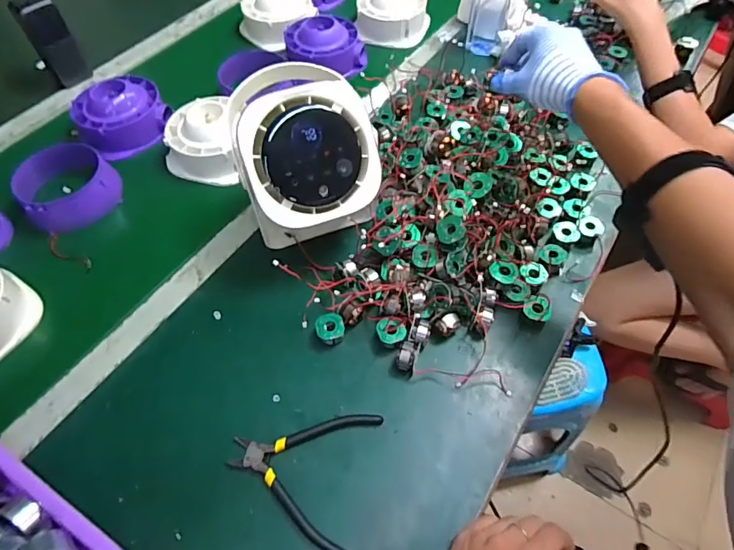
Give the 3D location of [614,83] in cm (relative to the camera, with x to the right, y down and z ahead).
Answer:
(22.2, -17.2, 40.7)

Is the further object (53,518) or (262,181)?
(262,181)

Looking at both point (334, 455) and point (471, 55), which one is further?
point (471, 55)

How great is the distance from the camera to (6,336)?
521 millimetres

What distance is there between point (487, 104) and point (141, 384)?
589 millimetres

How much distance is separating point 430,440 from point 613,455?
0.921 metres

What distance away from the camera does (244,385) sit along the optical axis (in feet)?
1.625

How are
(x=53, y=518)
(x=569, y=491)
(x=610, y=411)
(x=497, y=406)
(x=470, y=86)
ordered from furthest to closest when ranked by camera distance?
(x=610, y=411) → (x=569, y=491) → (x=470, y=86) → (x=497, y=406) → (x=53, y=518)

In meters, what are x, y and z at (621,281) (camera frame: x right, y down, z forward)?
(0.492, 0.013, 0.887)

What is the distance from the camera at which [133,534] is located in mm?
415

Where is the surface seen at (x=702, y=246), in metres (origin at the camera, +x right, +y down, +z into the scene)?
(0.236, -0.021, 0.322)

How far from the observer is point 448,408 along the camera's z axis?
47.1 cm

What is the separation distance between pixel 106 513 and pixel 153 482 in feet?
0.141

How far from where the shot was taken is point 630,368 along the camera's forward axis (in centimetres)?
118.3

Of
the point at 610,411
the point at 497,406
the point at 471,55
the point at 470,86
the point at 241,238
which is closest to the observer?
the point at 497,406

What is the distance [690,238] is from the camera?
1.080ft

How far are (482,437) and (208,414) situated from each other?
27.8 cm

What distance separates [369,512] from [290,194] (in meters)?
0.319

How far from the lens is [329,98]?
485 millimetres

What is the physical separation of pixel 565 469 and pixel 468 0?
108.1 cm

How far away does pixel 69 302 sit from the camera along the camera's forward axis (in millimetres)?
590

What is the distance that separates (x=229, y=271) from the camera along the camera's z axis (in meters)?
0.570
